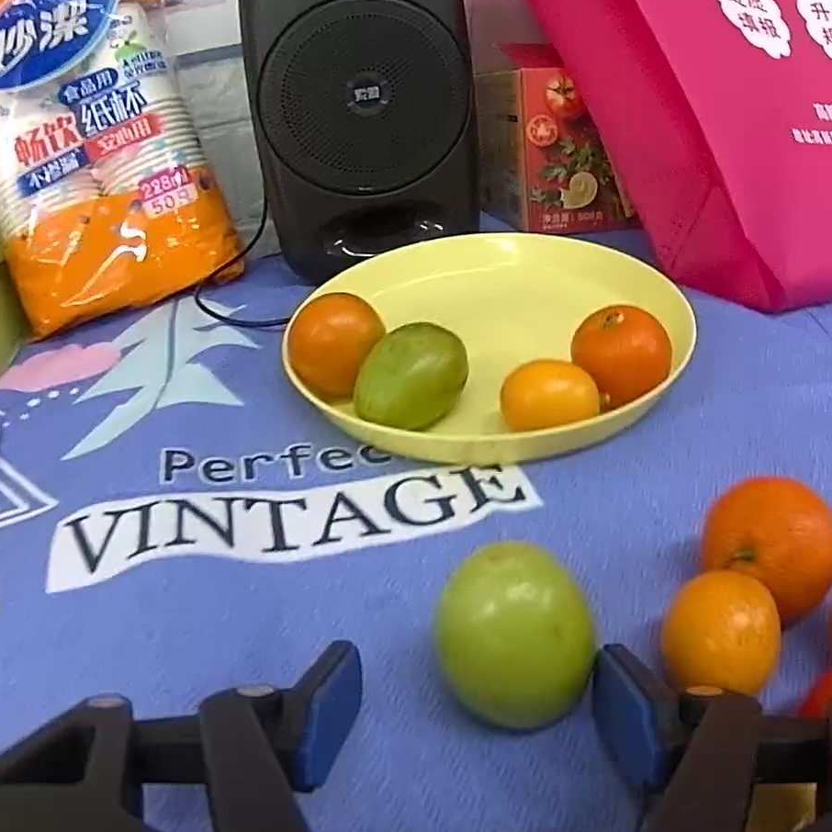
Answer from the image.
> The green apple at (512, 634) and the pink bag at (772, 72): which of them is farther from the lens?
the pink bag
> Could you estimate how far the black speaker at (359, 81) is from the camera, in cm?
31.9 cm
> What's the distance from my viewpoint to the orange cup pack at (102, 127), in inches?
12.6 in
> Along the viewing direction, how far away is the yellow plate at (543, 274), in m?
0.355 m
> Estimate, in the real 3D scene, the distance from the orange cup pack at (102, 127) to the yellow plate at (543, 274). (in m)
0.277 m
